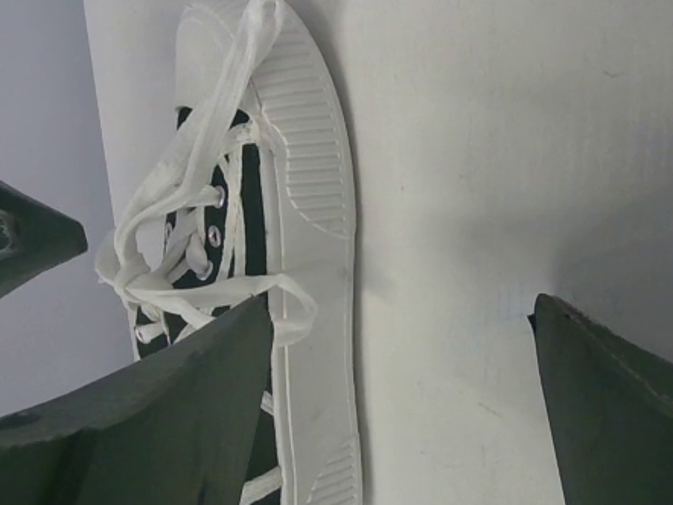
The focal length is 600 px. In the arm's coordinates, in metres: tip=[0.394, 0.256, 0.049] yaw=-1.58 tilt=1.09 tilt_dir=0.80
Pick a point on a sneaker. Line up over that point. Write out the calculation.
Sneaker: at (248, 190)
Going straight down, the gripper lands at: (501, 286)
Error right in the image ≈ -0.086 m
Error up in the image ≈ 0.021 m
Image right, in the arm's axes = (cos(yaw), sin(yaw)) = (cos(-1.58), sin(-1.58)) = (-0.009, -1.000)
Image up, in the arm's axes = (-sin(yaw), cos(yaw)) = (1.000, -0.009)
Move = error right × image right + error up × image up = -0.086 × (-0.009, -1.000) + 0.021 × (1.000, -0.009) = (0.022, 0.086) m
Target = tip + move = (0.394, 0.256) + (0.022, 0.086) = (0.416, 0.342) m
Distance to move = √(0.022² + 0.086²) = 0.089 m
Lined up already (within 0.02 m)? 0.089 ≥ 0.02, so no
